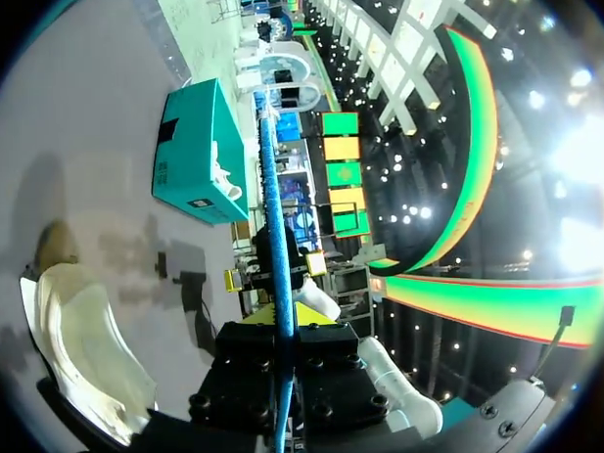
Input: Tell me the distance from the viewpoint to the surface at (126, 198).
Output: 25.5 cm
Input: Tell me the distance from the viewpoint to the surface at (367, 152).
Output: 688.2 cm
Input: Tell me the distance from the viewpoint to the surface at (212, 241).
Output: 67.9 cm
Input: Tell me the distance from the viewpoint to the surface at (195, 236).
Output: 54.0 cm
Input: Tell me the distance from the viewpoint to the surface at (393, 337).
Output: 580.3 cm
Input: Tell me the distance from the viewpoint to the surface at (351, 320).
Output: 219.2 cm
